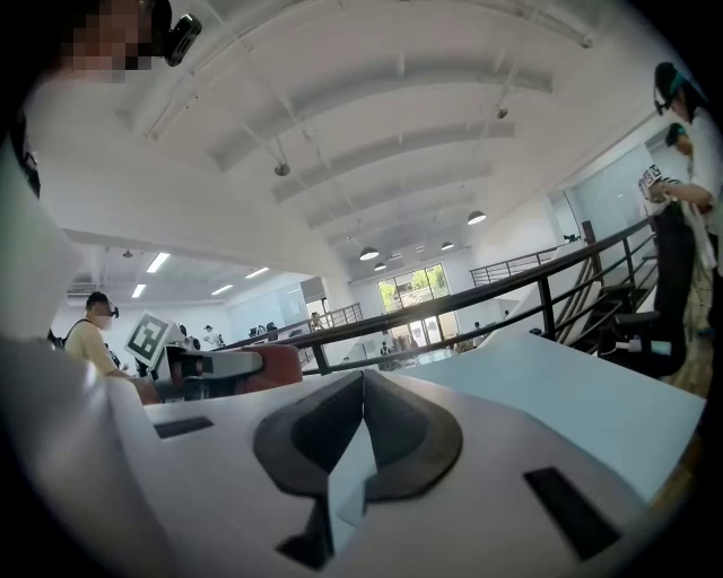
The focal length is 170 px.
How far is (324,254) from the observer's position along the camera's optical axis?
5309mm

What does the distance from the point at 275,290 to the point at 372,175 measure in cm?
480.0

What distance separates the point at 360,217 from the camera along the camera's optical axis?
478.2 cm

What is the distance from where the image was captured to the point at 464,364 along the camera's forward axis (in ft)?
2.065

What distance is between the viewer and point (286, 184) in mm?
3045

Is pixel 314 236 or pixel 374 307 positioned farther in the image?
pixel 374 307

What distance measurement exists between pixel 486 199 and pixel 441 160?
2335 millimetres

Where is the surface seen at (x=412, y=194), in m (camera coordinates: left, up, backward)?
(-1.340, 2.506, -4.307)

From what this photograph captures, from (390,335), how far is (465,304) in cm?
555.3

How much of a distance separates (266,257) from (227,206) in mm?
1157

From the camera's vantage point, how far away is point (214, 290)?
4924mm

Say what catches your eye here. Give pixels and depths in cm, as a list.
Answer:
- cloth [271,364]: 19.3 cm

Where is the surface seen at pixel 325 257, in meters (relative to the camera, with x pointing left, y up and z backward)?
(1.242, 0.874, -5.369)

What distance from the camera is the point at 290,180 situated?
116.97 inches

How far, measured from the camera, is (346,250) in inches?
247.76

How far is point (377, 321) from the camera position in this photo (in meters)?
0.918

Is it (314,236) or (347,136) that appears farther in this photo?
(314,236)

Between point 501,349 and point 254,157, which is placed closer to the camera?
point 501,349
